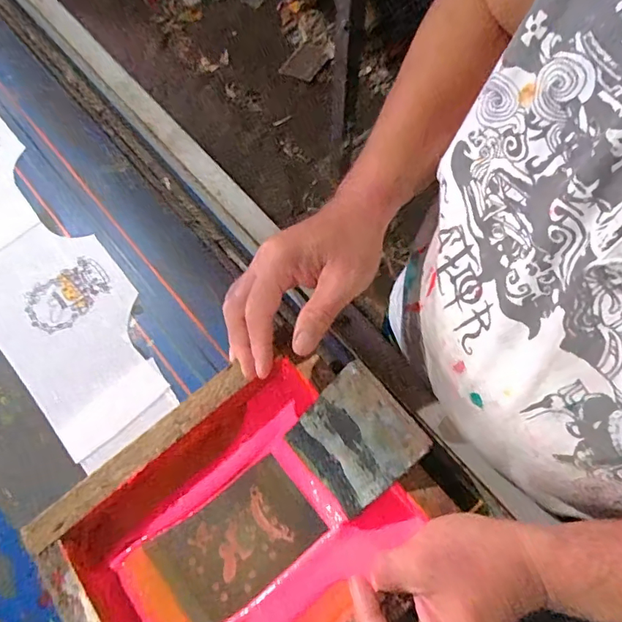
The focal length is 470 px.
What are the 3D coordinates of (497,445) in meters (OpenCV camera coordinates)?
(0.139, 0.100, 0.351)

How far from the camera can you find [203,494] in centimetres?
39.8

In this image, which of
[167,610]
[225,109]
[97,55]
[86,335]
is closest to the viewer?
[167,610]

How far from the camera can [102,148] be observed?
0.547 meters

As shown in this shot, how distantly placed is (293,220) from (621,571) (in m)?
1.410

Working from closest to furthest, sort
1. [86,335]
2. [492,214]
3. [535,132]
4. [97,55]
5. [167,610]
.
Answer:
[535,132] → [492,214] → [167,610] → [86,335] → [97,55]

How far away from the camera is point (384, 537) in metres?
0.378

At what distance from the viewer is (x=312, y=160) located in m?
1.600

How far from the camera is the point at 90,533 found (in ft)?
1.265

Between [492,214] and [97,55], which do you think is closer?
[492,214]

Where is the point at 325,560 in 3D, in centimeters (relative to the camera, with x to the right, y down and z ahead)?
(1.1, 19.8, 37.5)

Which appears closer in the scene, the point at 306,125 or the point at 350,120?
the point at 350,120

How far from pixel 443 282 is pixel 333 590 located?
25.1 cm

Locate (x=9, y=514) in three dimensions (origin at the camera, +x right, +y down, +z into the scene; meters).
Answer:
(-0.263, 0.177, 0.411)

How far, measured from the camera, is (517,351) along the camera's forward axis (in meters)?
0.297

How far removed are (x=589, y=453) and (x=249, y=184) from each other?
146.8 cm

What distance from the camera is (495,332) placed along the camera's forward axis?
30.7 centimetres

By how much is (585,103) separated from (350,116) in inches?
46.86

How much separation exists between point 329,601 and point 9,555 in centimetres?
27.3

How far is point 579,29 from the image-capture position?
0.226 metres

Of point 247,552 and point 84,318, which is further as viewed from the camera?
point 84,318

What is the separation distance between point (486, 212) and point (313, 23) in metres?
1.857

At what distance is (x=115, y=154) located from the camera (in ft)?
1.805
